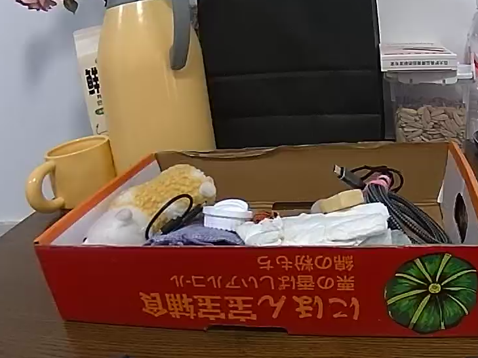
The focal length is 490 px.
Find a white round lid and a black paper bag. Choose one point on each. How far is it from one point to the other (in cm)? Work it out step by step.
White round lid: at (226, 214), depth ≈ 38.4 cm
Black paper bag: at (290, 33), depth ≈ 62.3 cm
Offset across the image ≈ 26.9 cm
Depth offset = 62.3 - 38.4 = 23.9 cm
Distance = √(offset across the image² + depth offset²) = √(26.9² + 23.9²) = 36.0 cm
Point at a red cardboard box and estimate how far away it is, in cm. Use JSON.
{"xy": [271, 288], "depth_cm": 31.0}
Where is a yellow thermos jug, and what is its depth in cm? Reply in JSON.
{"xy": [153, 59], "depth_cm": 53.2}
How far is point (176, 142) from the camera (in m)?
0.582
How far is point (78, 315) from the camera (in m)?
0.359
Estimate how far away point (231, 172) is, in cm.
52.4
